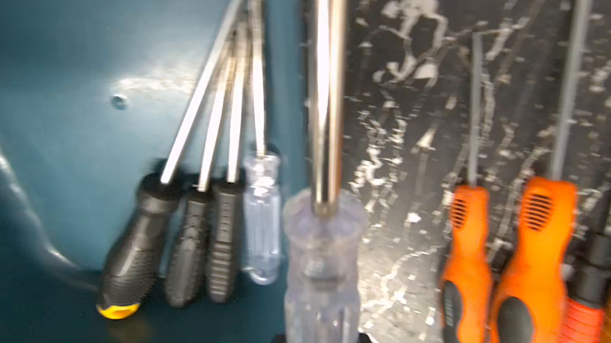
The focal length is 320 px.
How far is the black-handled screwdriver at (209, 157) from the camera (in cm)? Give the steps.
Real size ≈ 13.3 cm
Opposite edges: (178, 307), (232, 50)
Size in pixels = √((232 − 178)² + (307 − 50)²) = 263 px
Depth = focal length × real size / size in pixels = 320 × 13.3 / 263 = 16.2 cm
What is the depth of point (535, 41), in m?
0.157
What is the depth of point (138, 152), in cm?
16.6
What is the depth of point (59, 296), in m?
0.178
